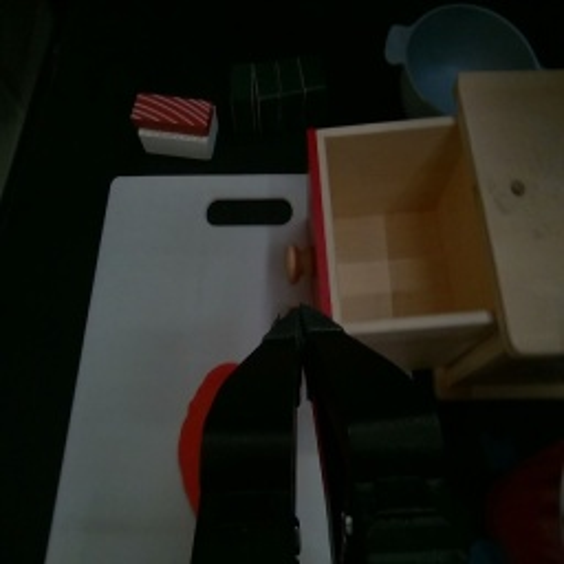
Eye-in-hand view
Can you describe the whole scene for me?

In a dimly lit view, a black gripper reaches over a white cutting board toward a small wooden drawer with a red front, which is standing open. A flat red object lies on the board, partly hidden by the gripper. Beyond the board are a red-and-white block, a dark green block with pale lines and a blue-grey bowl.

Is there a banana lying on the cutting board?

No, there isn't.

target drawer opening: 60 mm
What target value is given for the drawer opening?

The target drawer opening is 60 mm.

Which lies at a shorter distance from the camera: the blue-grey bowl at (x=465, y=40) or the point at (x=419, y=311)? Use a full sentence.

Between the blue-grey bowl at (x=465, y=40) and the point at (x=419, y=311), the lens is nearest to the point at (x=419, y=311).

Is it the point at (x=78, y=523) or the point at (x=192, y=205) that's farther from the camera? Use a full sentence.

Of the point at (x=78, y=523) and the point at (x=192, y=205), the more distant from the viewpoint is the point at (x=192, y=205).

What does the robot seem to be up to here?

Opening or closing a small drawer.

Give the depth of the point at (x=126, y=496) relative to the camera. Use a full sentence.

The point at (x=126, y=496) has a depth from the camera of 10.1 inches.

